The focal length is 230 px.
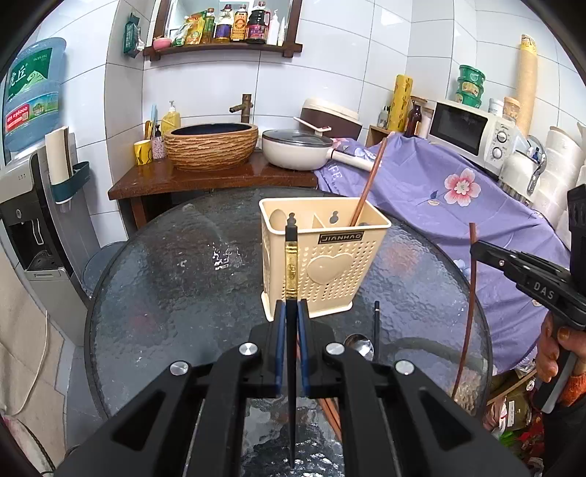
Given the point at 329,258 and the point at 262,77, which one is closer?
the point at 329,258

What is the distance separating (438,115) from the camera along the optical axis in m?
0.779

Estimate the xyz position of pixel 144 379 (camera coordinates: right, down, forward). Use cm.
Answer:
(-18.7, 16.5, 19.9)

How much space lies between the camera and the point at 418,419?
0.038 m

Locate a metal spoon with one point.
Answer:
(360, 347)

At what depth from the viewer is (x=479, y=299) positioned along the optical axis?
52.1 centimetres

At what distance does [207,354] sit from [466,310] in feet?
1.568

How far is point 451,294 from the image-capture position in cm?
38.3

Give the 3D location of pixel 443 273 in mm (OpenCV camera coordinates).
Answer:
(351, 59, 436)

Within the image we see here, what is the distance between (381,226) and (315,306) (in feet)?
0.473

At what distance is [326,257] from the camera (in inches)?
9.53

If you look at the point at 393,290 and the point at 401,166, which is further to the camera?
the point at 401,166

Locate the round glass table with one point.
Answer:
[175,279]

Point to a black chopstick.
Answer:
(290,279)

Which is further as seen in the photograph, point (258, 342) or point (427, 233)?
point (427, 233)

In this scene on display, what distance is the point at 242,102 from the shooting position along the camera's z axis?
2.880ft

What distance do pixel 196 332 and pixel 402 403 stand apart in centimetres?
28.9

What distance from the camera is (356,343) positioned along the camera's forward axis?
26.4cm

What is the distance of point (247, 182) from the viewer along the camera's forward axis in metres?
0.738

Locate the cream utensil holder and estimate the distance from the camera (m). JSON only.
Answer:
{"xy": [326, 257], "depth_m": 0.242}

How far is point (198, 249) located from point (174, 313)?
155 mm

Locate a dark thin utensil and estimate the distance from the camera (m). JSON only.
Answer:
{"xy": [375, 323], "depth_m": 0.310}
